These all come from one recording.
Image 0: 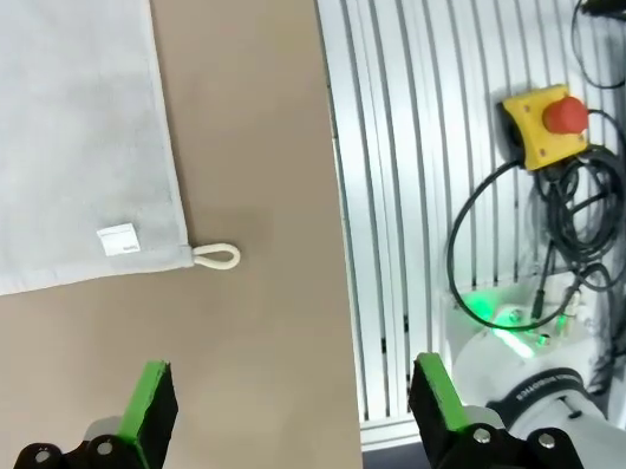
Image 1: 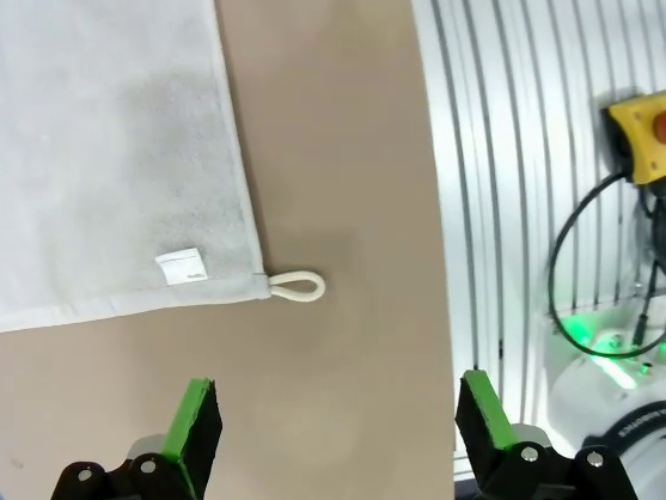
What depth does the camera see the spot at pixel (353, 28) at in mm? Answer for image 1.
Around 238 millimeters.
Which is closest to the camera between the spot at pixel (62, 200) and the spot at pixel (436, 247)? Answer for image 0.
The spot at pixel (62, 200) is closer to the camera.
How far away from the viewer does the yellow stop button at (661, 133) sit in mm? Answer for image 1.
The camera is 303 millimeters from the yellow stop button at (661, 133).
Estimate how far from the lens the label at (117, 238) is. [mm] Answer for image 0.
It's roughly 319 millimeters from the lens.
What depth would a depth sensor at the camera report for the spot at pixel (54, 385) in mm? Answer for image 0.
It's 355 millimeters away.
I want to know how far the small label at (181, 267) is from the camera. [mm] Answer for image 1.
Maybe 289 millimeters.
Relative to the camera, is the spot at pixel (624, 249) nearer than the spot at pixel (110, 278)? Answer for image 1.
No
